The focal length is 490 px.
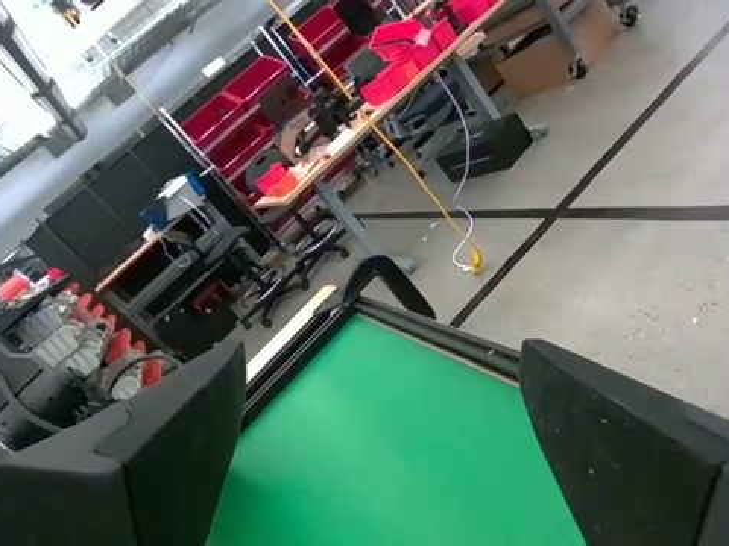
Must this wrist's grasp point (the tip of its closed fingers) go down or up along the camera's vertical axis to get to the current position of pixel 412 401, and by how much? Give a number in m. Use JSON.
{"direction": "down", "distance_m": 0.106}

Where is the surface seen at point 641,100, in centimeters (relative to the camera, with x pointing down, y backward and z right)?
(-82.7, -243.0, 132.4)

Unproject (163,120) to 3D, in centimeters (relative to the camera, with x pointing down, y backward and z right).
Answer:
(-120.2, -376.9, -159.0)

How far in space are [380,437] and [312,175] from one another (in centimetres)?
198.6

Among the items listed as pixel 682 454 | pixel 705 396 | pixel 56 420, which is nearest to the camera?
pixel 682 454

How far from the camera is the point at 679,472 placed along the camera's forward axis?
6.5cm

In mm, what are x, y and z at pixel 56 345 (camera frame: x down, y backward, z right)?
(346, -2245, -1475)

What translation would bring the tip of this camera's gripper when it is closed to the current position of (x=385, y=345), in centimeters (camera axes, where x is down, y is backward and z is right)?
(6.6, -47.6, 2.0)

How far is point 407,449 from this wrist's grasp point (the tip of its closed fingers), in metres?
0.354

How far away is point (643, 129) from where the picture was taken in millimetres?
2240

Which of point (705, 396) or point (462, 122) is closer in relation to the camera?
point (705, 396)

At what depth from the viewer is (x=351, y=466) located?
0.465 meters

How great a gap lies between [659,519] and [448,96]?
350.8cm

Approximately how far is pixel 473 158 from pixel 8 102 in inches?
134.98

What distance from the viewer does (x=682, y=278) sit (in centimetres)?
149.2

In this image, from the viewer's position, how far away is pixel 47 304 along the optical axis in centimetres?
237.2

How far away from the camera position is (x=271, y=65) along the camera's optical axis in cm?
375.5

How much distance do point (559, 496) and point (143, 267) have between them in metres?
3.705

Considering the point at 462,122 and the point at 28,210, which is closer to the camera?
the point at 462,122

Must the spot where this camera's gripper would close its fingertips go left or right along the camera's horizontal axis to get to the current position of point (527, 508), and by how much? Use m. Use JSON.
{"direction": "right", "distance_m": 0.102}

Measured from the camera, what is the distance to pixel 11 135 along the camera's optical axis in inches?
145.61

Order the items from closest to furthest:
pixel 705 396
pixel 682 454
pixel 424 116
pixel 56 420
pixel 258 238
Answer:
1. pixel 682 454
2. pixel 56 420
3. pixel 705 396
4. pixel 424 116
5. pixel 258 238

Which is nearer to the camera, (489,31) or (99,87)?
(489,31)

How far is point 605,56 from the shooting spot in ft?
10.391

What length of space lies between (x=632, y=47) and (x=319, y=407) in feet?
10.706

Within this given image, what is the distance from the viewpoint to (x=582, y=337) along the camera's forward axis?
1.568 m

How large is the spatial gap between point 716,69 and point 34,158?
4.653 metres
